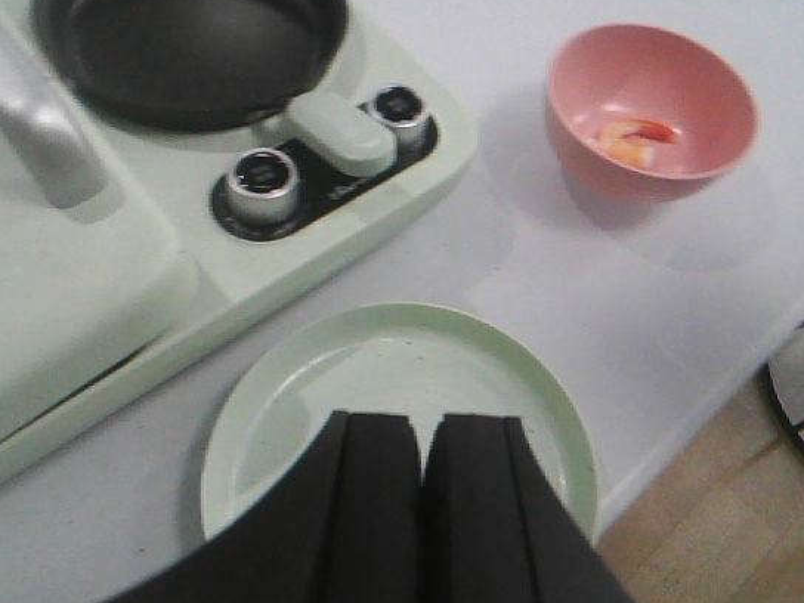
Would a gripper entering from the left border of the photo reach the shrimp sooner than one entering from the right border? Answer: No
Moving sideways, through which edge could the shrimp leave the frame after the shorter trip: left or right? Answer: Right
